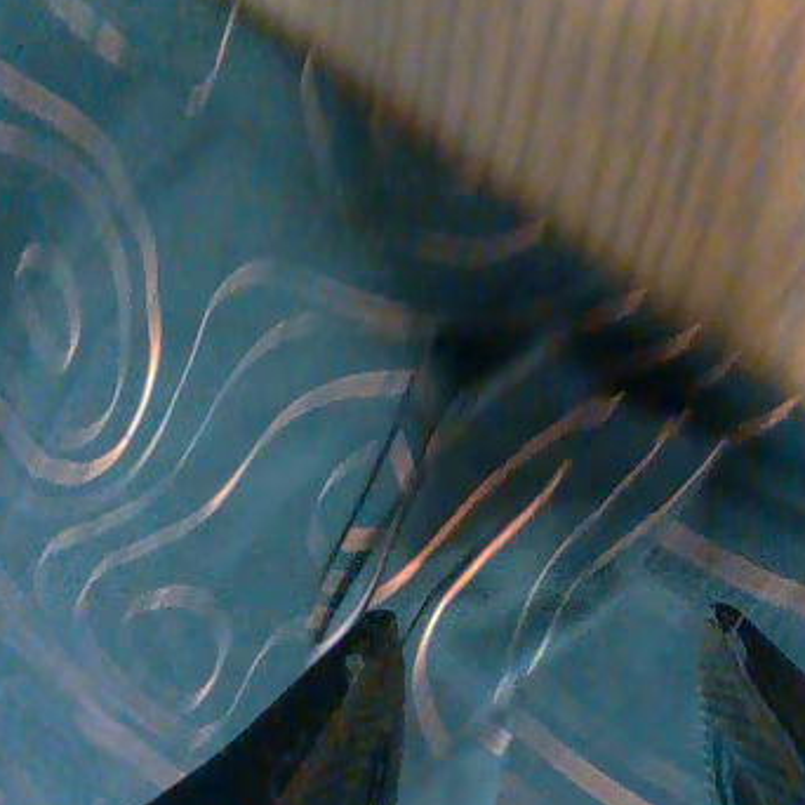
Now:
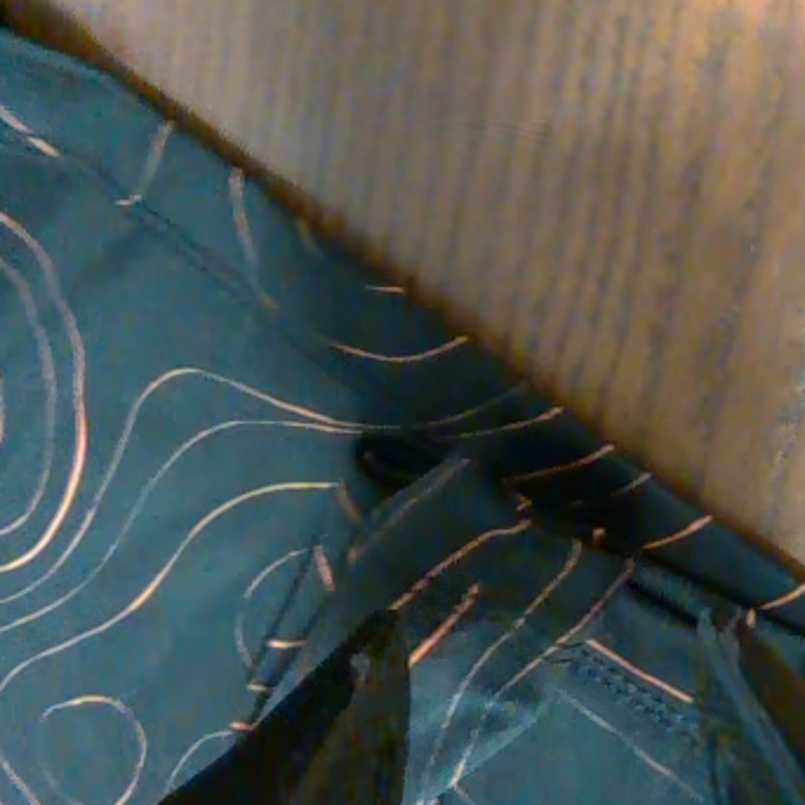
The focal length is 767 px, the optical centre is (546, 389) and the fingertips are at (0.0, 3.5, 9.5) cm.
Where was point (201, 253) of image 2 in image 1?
[270, 150]
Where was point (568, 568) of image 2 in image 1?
[650, 455]
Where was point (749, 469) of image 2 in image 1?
out of view
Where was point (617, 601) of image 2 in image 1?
[698, 488]
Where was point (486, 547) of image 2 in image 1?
[571, 435]
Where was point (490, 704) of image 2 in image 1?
[569, 592]
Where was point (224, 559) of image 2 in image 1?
[302, 451]
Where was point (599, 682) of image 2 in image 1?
[679, 570]
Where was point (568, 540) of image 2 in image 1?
[654, 424]
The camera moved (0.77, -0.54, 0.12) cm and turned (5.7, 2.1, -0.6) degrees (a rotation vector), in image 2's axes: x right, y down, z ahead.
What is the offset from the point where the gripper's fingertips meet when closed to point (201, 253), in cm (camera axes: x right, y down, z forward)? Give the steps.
Match in image 1: (270, 150)
Lens distortion: small
Without the rotation = (270, 150) rotated by (-5.7, -2.1, 0.6) degrees = (248, 226)
Shift in x = 248 - 201 = 47 px
Pixels from centre = 248 - 546 = -298 px
Depth = (focal length * move right - pixels from centre * move ahead) / shift = (767 * 0.77 - (-298) * 0.12) / 47 = (590.59 - (-35.76)) / 47 = 626.35 / 47 = 13.3 cm
Right of the camera = (x - centre x) * depth / focal length = (201 - 546) * 13.3 / 767 = -6.0 cm
Down from the camera = (y - centre y) * depth / focal length = (253 - 389) * 13.3 / 767 = -2.4 cm
From the fingertips = (right, down, depth) - fingertips = (-6.0, -2.4, 13.3) - (0.0, 3.5, 9.5) = (-6.0, -5.9, 3.8) cm
Is that point where the fingertips would close? no
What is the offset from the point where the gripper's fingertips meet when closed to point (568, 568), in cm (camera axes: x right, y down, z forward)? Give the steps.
Match in image 1: (650, 455)
Lens distortion: small
Without the rotation = (650, 455) rotated by (-5.7, -2.1, 0.6) degrees = (622, 533)
Shift in x = 622 - 568 = 54 px
Pixels from centre = 622 - 546 = 76 px
Depth = (focal length * move right - pixels from centre * move ahead) / shift = (767 * 0.77 - 76 * 0.12) / 54 = (590.59 - 9.12) / 54 = 581.47 / 54 = 10.8 cm
Right of the camera = (x - centre x) * depth / focal length = (568 - 546) * 10.8 / 767 = 0.3 cm
Down from the camera = (y - centre y) * depth / focal length = (568 - 389) * 10.8 / 767 = 2.5 cm
From the fingertips = (right, down, depth) - fingertips = (0.3, 2.5, 10.8) - (0.0, 3.5, 9.5) = (0.3, -1.0, 1.3) cm
Is that point where the fingertips would close? no
